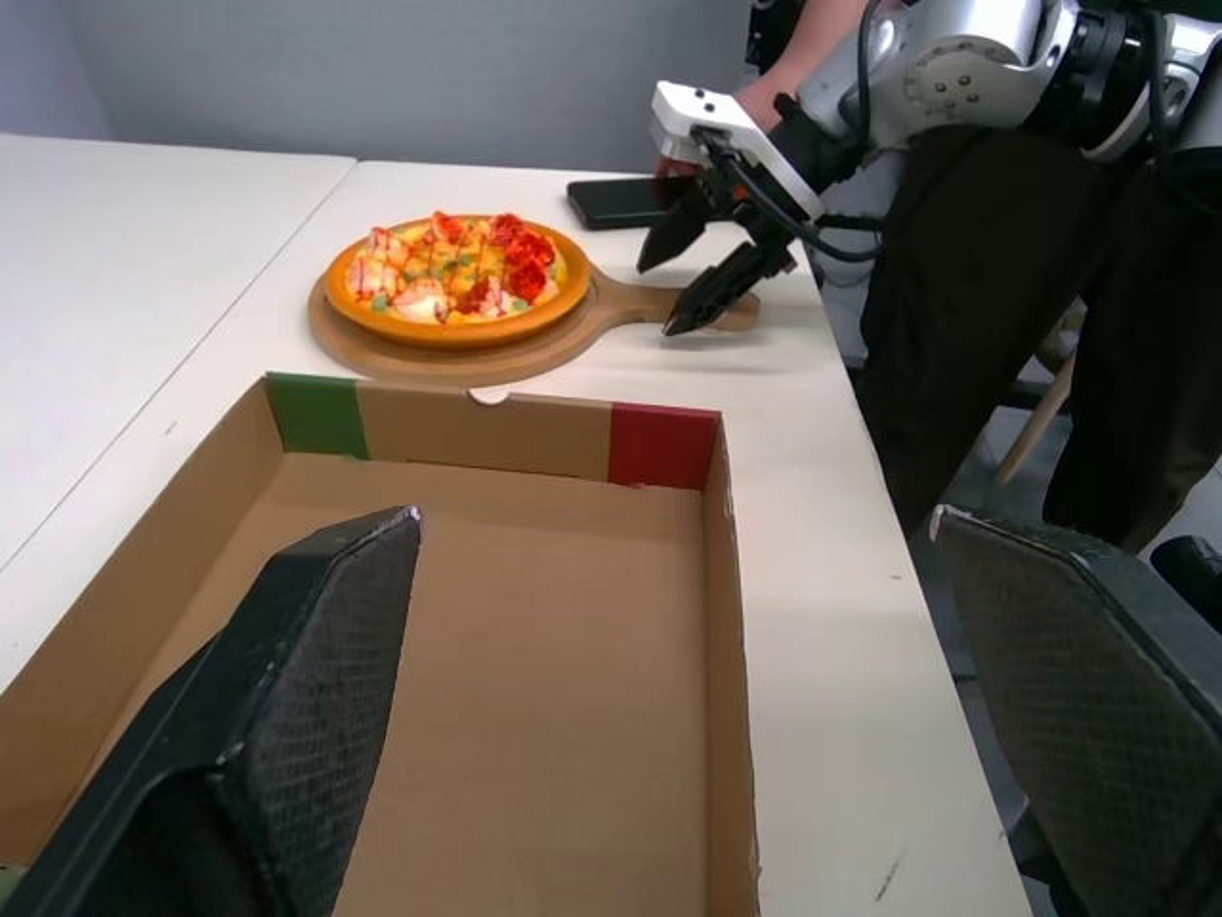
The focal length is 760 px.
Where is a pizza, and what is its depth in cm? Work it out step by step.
Pixel: (443, 268)
Endpoints: (348, 268), (568, 268)
Size in the image = 568 − 348 = 220 px
True size ≈ 13.2 cm
Distance = focal length × true size ÷ size in the image = 760 × 13.2 ÷ 220 = 45.6 cm
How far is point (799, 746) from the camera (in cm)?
26.2
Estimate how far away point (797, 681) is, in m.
0.282
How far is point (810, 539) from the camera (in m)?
0.339
